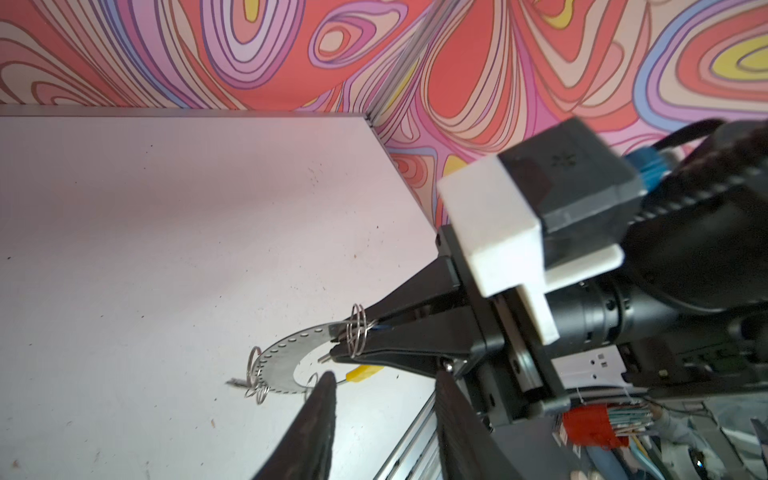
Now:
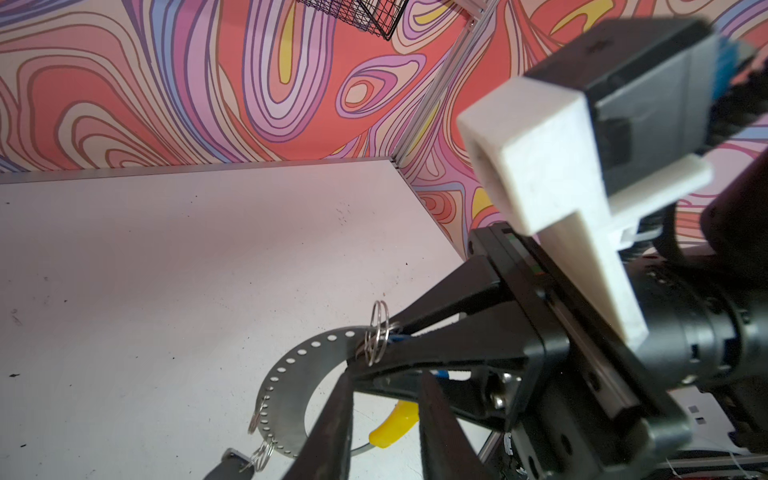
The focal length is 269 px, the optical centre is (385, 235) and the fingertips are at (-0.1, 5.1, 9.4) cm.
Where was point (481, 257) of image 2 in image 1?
[446, 257]
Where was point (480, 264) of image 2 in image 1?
[445, 265]
